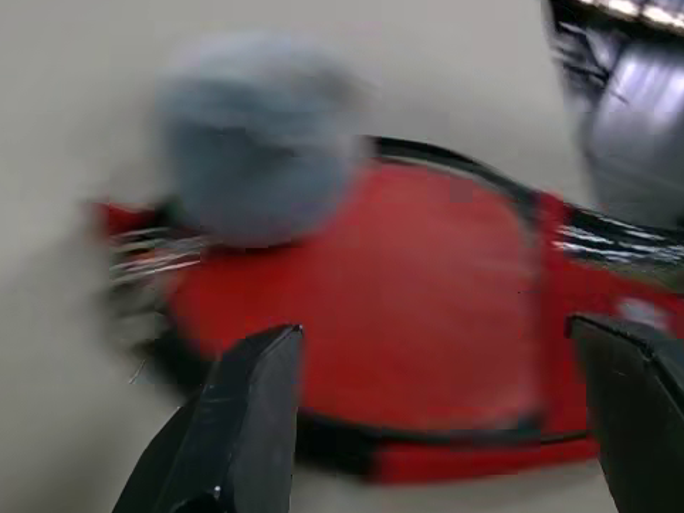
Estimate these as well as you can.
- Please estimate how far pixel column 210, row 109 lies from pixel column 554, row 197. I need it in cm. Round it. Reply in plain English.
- Pixel column 210, row 109 and pixel column 554, row 197 sit about 16 centimetres from each other.
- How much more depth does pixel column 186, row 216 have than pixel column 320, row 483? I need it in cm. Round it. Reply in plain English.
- The difference in camera distance, pixel column 186, row 216 minus pixel column 320, row 483, is 5 centimetres.
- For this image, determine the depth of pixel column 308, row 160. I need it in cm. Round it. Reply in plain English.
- Pixel column 308, row 160 lies at roughly 18 centimetres from the camera.
